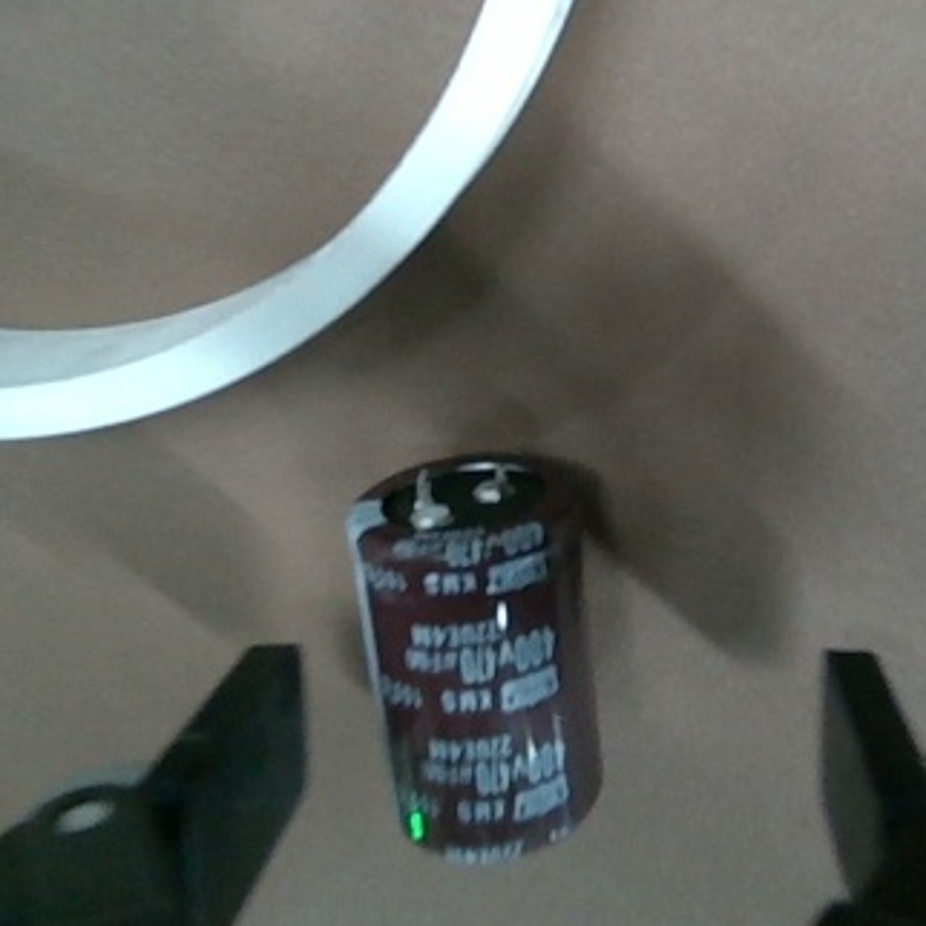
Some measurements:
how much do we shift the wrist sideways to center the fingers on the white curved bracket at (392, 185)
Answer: Probably 1.7 centimetres to the left.
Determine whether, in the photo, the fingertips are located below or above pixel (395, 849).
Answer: In the photo, the fingertips are above pixel (395, 849).
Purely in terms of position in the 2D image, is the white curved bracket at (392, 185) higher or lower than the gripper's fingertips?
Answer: In the 2D image, the white curved bracket at (392, 185) appears higher than the gripper's fingertips.
